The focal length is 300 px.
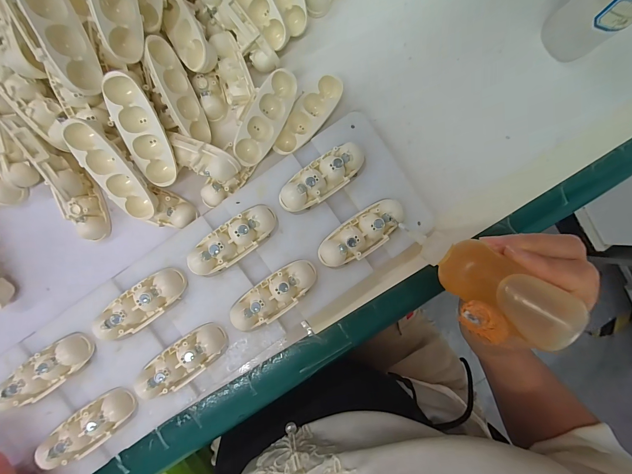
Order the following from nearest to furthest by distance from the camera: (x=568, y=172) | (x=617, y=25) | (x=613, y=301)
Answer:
(x=617, y=25) < (x=568, y=172) < (x=613, y=301)

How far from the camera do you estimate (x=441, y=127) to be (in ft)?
0.746

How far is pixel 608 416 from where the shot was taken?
1.319m

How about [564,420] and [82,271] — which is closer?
[82,271]

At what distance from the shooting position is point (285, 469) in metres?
0.230

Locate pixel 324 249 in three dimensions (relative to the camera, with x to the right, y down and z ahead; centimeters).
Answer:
(0.6, 0.9, 19.9)

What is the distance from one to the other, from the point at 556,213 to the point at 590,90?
104 millimetres

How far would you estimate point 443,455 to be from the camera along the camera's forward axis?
0.673ft

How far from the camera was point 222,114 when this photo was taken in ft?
0.701

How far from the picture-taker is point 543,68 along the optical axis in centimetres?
22.8

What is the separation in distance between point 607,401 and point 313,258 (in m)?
1.802

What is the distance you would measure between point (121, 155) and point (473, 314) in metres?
0.216

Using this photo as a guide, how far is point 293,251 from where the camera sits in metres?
0.205

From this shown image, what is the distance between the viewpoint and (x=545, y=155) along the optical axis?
22.9 cm

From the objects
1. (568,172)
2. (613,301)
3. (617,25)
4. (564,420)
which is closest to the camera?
(617,25)

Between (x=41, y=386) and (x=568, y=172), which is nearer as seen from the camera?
(x=41, y=386)

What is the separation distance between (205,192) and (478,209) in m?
0.202

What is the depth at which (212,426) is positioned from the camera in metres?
0.226

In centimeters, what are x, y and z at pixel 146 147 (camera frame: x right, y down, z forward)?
(-10.7, -5.6, 18.8)

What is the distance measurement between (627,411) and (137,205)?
1938 mm

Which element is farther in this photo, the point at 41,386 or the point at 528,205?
the point at 528,205

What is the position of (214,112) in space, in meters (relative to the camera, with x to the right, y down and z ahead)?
(-0.071, -0.088, 0.210)

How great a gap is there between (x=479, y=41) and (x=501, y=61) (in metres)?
0.023
